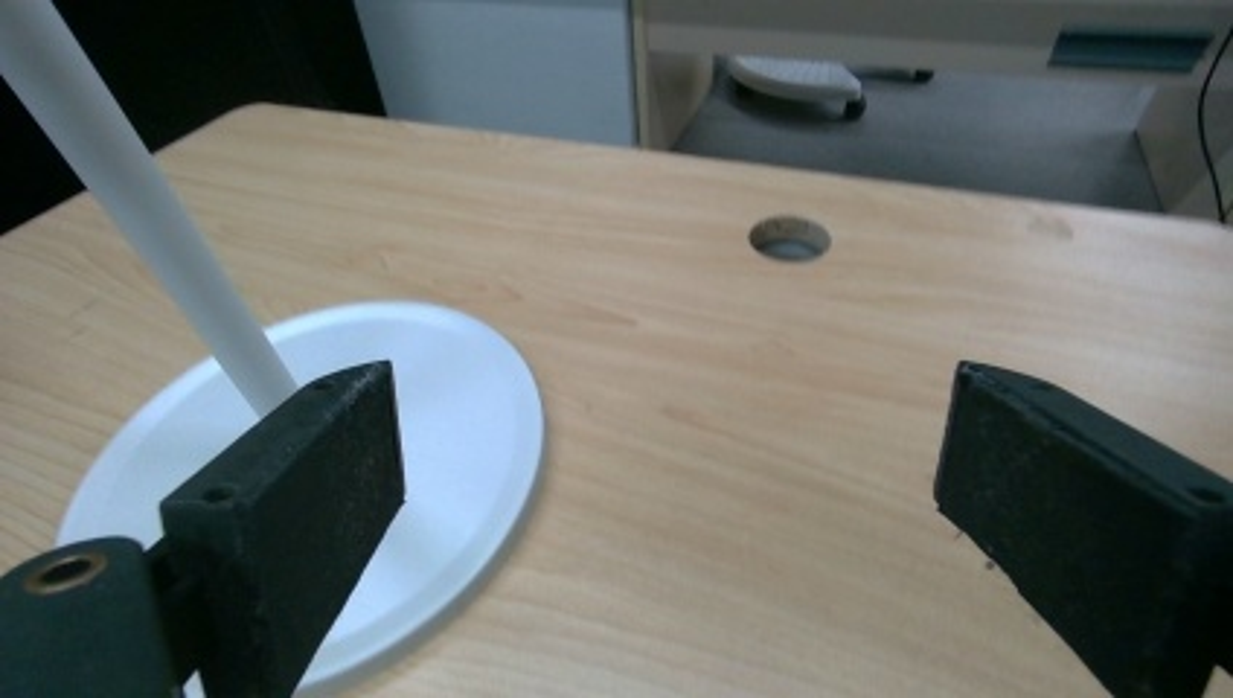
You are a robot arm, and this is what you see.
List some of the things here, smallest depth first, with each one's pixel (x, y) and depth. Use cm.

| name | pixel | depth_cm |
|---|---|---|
| white lamp | [469, 405] | 30.1 |
| white office chair | [792, 79] | 173.7 |

